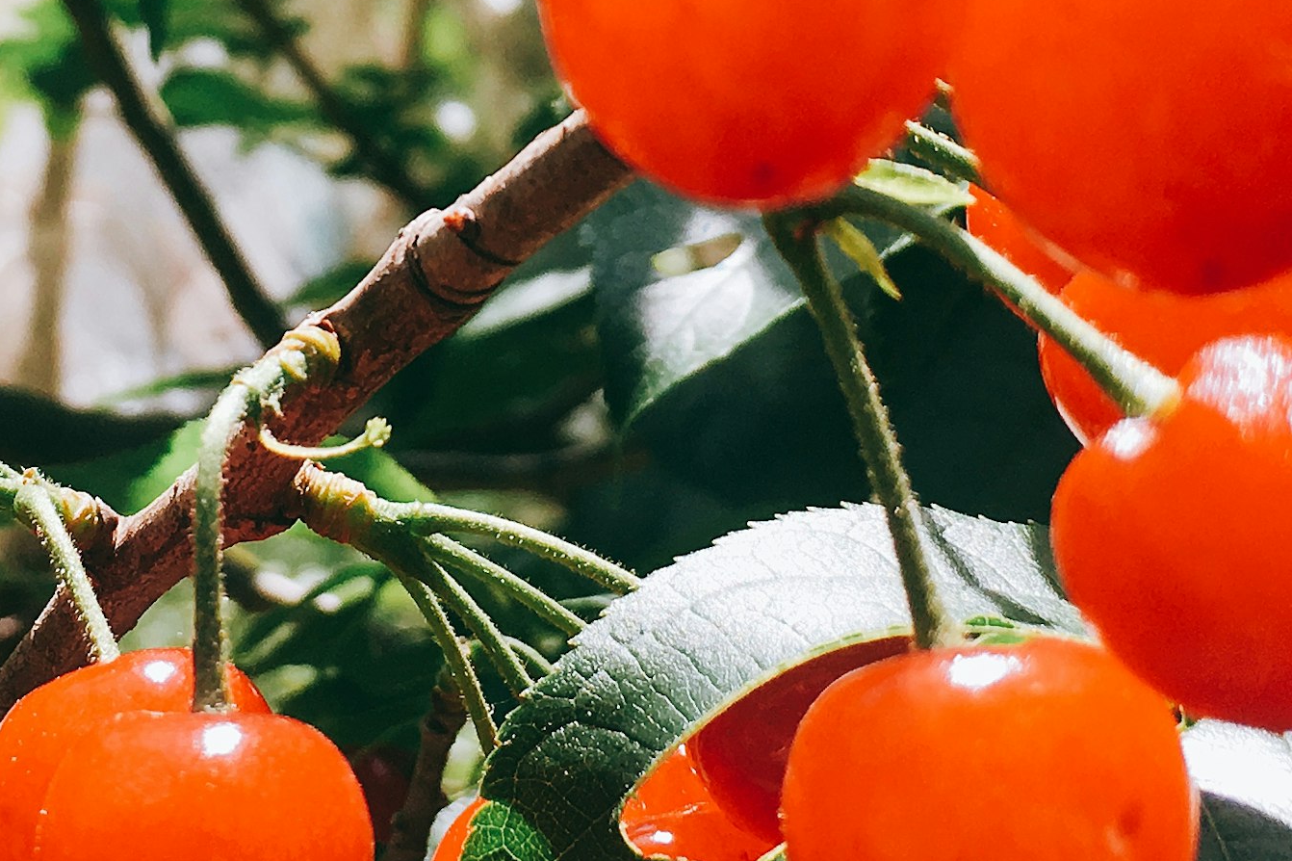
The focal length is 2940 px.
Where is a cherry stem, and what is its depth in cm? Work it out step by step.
Location: (864, 411)
Edge pixels: (797, 211), (938, 644)
Apparent size = √((938 − 797)² + (644 − 211)²) = 455 px
Physical size ≈ 2.0 cm
Distance = focal length × physical size / apparent size = 2940 × 2.0 / 455 = 12.9 cm
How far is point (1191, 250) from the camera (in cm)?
11.2
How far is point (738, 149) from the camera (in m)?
0.113
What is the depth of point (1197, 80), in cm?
11.0
